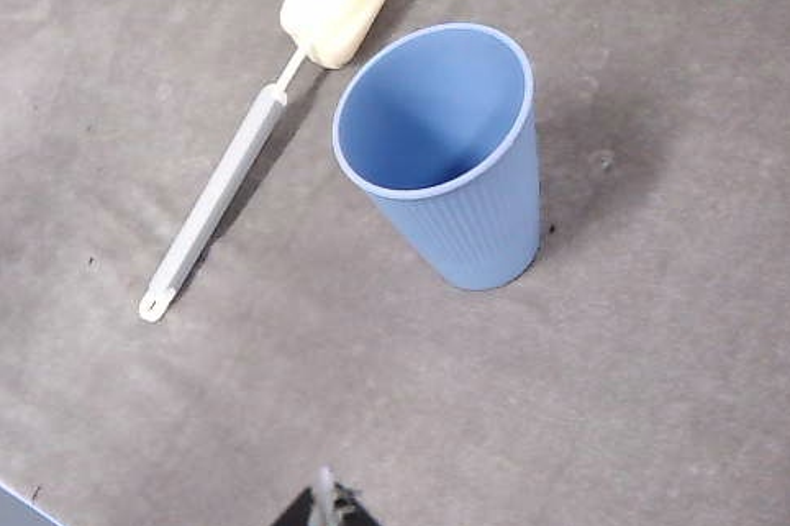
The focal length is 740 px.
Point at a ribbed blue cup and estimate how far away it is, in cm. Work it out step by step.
Position in the image: (435, 118)
Endpoints: (427, 28), (442, 275)
Apparent span = sqrt((442 - 427)^2 + (275 - 28)^2) = 247 px
Actual span: about 11.0 cm
Depth = focal length * actual span / apparent span = 740 * 11.0 / 247 = 33.0 cm
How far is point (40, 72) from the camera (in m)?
0.601
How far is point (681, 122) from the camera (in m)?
0.365
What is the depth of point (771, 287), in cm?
32.0
